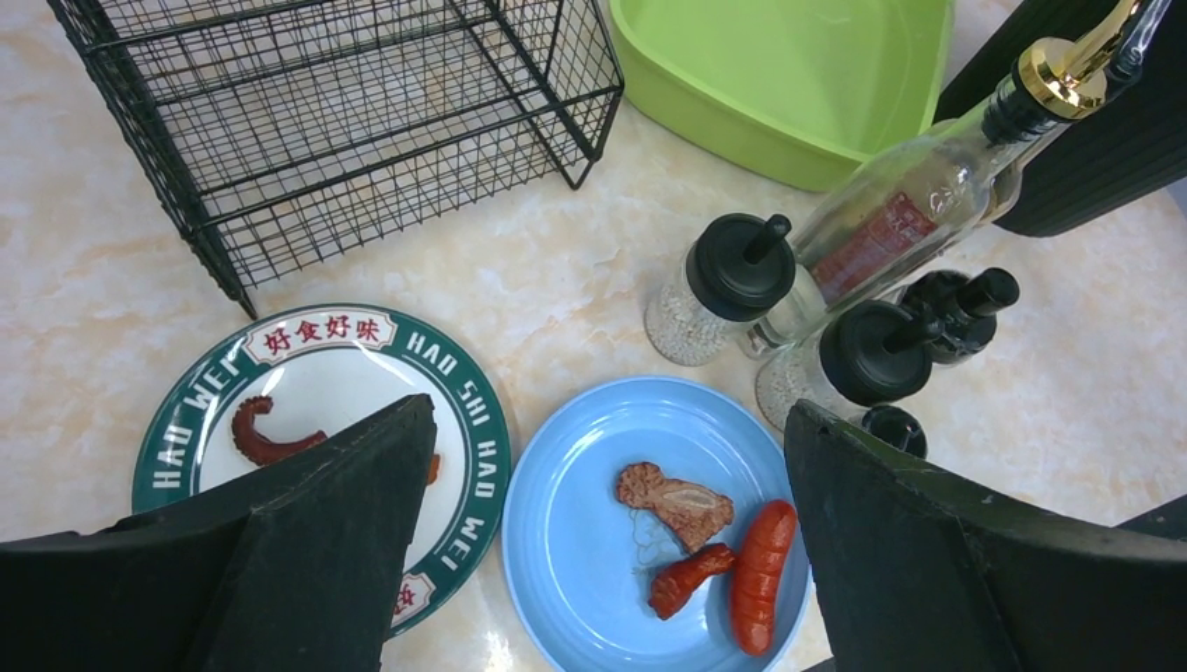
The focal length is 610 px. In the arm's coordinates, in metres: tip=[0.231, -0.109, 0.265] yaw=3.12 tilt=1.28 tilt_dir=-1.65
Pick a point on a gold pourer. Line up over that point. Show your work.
Gold pourer: at (1061, 63)
Spot straight below the gripper: (519, 520)
Offset right in the picture ~ 0.173 m
Offset up in the picture ~ 0.144 m
Picture right, in the arm's axes = (cos(yaw), sin(yaw)) = (cos(3.12), sin(3.12)) = (-1.000, 0.022)
Picture up, in the arm's axes = (-sin(yaw), cos(yaw)) = (-0.022, -1.000)
Move = offset right * picture right + offset up * picture up = 0.173 * (-1.000, 0.022) + 0.144 * (-0.022, -1.000) = (-0.176, -0.140) m
Goal = tip + move = (0.231, -0.109) + (-0.176, -0.140) = (0.055, -0.249) m
Distance to move = sqrt((-0.176)**2 + (-0.140)**2) = 0.225 m
Already lined up (within 0.02 m)? 0.225 >= 0.02, so no
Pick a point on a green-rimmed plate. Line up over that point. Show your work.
Green-rimmed plate: at (335, 357)
Spot straight below the gripper: (519, 520)
Offset right in the picture ~ -0.120 m
Offset up in the picture ~ 0.095 m
Picture right, in the arm's axes = (cos(yaw), sin(yaw)) = (cos(3.12), sin(3.12)) = (-1.000, 0.022)
Picture up, in the arm's axes = (-sin(yaw), cos(yaw)) = (-0.022, -1.000)
Move = offset right * picture right + offset up * picture up = -0.120 * (-1.000, 0.022) + 0.095 * (-0.022, -1.000) = (0.118, -0.098) m
Goal = tip + move = (0.231, -0.109) + (0.118, -0.098) = (0.349, -0.207) m
Distance to move = sqrt(0.118**2 + (-0.098)**2) = 0.153 m
Already lined up (within 0.02 m)? 0.153 >= 0.02, so no
